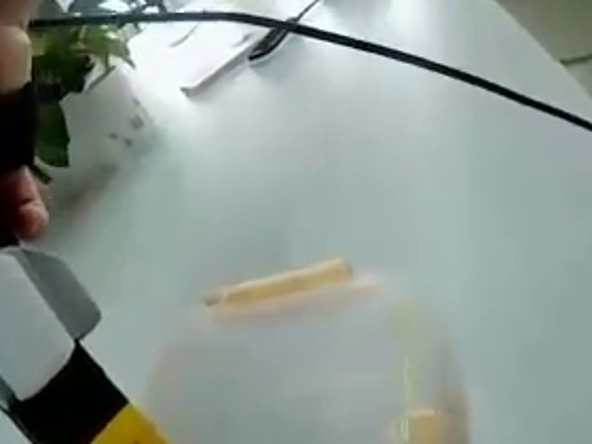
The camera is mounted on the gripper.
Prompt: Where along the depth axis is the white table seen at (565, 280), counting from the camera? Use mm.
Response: 193 mm.

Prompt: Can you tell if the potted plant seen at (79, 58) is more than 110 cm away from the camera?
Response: No.

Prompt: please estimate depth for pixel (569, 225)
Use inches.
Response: 8.4 in.

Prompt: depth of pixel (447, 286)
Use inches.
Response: 8.9 in.

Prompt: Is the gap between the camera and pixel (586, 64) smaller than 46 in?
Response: No.

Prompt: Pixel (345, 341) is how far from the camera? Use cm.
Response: 23.2 cm.

